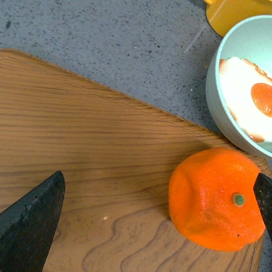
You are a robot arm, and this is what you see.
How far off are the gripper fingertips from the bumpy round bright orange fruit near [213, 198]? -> 6.0 cm
